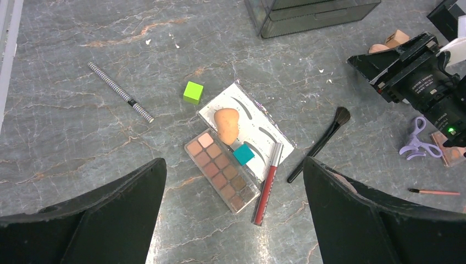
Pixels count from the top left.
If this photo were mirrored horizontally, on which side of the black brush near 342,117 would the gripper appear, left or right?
right

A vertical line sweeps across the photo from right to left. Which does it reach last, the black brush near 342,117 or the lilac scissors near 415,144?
the black brush

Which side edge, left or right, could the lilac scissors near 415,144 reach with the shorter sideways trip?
right

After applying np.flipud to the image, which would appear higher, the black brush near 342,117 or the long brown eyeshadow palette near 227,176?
the long brown eyeshadow palette

